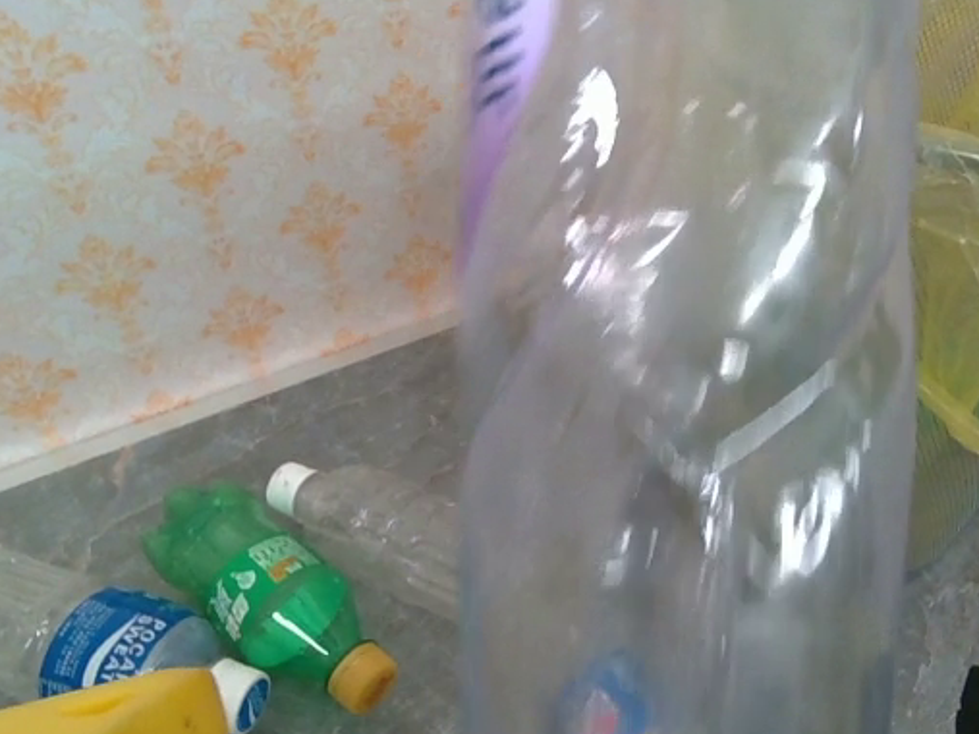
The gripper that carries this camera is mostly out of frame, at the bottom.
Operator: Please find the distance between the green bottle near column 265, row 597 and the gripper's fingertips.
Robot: 0.315 metres
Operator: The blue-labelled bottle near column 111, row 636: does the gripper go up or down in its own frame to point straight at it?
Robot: down
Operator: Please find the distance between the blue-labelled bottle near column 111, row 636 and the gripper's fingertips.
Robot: 0.328 metres
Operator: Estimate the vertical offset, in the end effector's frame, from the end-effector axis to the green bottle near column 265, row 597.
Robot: 0.163 metres down
